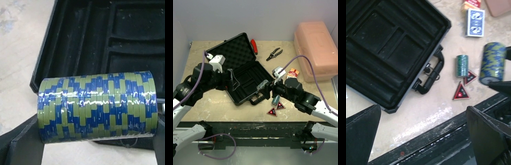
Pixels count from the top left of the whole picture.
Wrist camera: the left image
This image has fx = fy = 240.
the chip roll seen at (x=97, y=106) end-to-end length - 2.6 inches
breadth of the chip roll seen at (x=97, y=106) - 1.5 inches
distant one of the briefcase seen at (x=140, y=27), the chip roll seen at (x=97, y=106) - the briefcase
